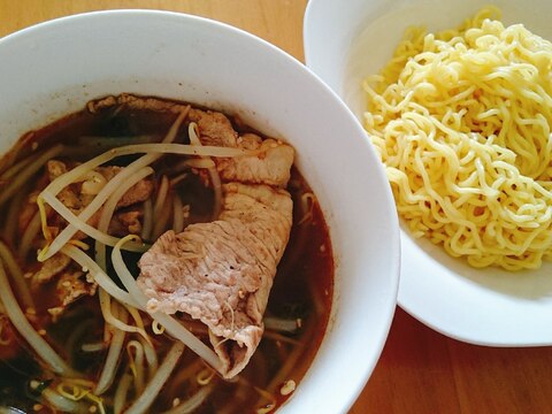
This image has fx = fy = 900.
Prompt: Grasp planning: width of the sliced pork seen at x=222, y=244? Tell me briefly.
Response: Probably around 5.2 centimeters.

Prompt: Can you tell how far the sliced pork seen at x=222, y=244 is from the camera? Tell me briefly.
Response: I'd say 36.4 centimeters.

